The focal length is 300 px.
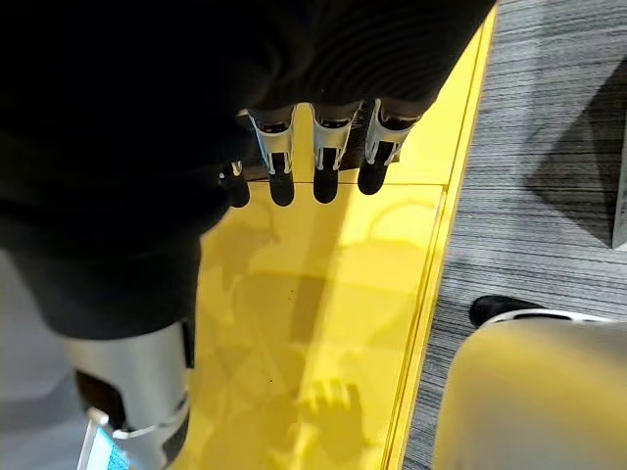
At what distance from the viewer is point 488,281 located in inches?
19.61

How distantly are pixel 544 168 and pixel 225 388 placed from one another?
2.066 ft

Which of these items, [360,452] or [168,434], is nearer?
[168,434]

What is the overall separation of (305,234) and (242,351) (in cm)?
20.4

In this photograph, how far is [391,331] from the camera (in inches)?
14.27

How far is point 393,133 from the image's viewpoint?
118mm

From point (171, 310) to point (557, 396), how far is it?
4.54 inches

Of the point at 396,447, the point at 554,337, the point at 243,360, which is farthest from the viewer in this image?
the point at 243,360

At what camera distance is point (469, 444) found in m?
0.100

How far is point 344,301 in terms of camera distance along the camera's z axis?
1.306ft

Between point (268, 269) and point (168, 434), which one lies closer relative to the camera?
point (168, 434)

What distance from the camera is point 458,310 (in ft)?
1.686

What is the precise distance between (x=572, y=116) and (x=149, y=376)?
0.677 metres

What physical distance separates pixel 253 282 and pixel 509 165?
489 millimetres

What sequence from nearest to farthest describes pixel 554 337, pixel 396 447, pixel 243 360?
pixel 554 337 → pixel 396 447 → pixel 243 360

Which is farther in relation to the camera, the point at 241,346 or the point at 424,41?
the point at 241,346

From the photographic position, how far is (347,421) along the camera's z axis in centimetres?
36.5

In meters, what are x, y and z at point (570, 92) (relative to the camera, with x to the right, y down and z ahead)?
(0.452, -0.265, 0.479)

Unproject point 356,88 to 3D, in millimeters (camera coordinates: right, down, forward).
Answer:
(14, -41, 75)

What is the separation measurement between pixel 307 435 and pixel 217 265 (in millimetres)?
298

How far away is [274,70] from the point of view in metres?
0.057

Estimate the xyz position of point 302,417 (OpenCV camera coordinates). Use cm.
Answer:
(-0.1, 22.5, 39.1)

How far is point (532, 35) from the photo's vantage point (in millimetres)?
524
